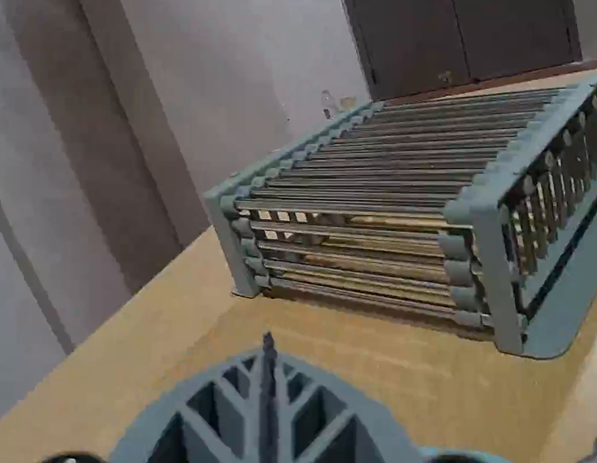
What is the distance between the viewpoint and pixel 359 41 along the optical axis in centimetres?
423.0

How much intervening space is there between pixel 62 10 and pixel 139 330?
1778 millimetres

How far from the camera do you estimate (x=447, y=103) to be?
0.469m

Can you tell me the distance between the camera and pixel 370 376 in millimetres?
316

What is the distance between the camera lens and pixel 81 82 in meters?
1.891

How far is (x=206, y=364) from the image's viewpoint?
0.374 m

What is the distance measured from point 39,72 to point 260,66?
1140 mm

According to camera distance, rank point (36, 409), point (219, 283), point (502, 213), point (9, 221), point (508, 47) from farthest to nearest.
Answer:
point (508, 47), point (9, 221), point (219, 283), point (36, 409), point (502, 213)

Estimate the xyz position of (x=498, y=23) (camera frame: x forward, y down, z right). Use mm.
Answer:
(3752, -1435, 1398)

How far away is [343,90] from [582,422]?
12.829ft

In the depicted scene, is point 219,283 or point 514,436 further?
point 219,283

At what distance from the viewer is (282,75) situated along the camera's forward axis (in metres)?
3.246

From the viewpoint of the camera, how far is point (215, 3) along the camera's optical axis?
2.349 metres

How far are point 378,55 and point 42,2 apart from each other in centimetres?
291.8

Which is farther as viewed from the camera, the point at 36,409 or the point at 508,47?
the point at 508,47

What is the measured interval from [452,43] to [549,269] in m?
4.001

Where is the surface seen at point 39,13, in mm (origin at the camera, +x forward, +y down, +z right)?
(1759, -730, -870)

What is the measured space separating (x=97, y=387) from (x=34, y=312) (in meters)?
1.199

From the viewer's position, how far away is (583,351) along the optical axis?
0.280m

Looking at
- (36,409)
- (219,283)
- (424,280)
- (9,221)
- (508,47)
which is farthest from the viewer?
(508,47)

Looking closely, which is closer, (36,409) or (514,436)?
(514,436)

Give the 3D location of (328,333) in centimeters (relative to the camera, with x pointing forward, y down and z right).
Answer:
(36.7, 6.7, 2.0)

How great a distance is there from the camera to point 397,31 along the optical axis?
13.368ft
